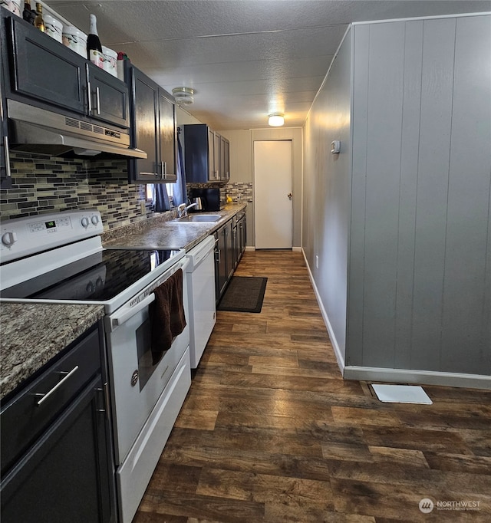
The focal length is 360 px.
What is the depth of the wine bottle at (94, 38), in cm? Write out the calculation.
Endpoints: (91, 14), (98, 66)
Real size ≈ 27.4 cm
Size in pixels = √((98 − 91)² + (66 − 14)²) = 52 px
Depth = focal length × real size / size in pixels = 360 × 27.4 / 52 = 189.7 cm
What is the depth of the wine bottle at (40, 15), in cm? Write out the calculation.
Endpoints: (37, 1), (40, 31)
Real size ≈ 11.9 cm
Size in pixels = √((40 − 37)² + (31 − 1)²) = 30 px
Depth = focal length × real size / size in pixels = 360 × 11.9 / 30 = 142.8 cm
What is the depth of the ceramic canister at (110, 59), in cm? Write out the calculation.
Endpoints: (102, 45), (116, 77)
Real size ≈ 18.5 cm
Size in pixels = √((116 − 102)² + (77 − 45)²) = 35 px
Depth = focal length × real size / size in pixels = 360 × 18.5 / 35 = 190.3 cm
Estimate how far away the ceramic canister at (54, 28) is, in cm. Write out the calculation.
Endpoints: (44, 15), (62, 42)
Real size ≈ 13.4 cm
Size in pixels = √((62 − 44)² + (42 − 15)²) = 32 px
Depth = focal length × real size / size in pixels = 360 × 13.4 / 32 = 150.8 cm
